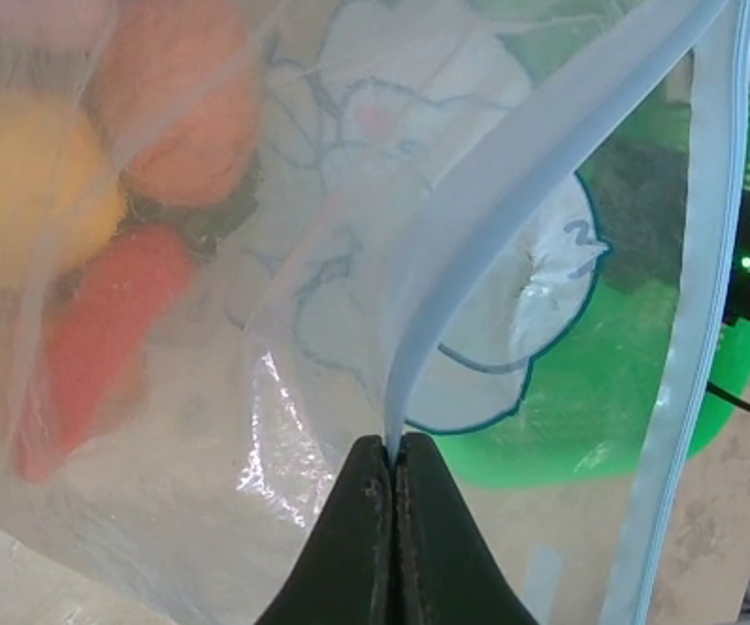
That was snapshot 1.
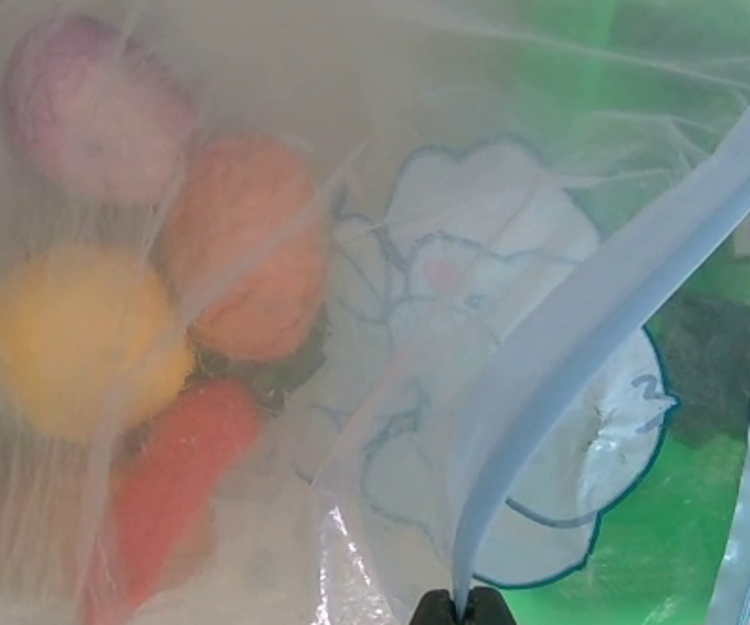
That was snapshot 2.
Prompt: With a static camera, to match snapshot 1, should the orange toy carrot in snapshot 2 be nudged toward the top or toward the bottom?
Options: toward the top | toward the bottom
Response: toward the top

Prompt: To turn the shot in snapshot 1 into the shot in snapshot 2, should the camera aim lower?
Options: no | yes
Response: no

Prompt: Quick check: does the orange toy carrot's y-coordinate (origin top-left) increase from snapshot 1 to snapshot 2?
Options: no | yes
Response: yes

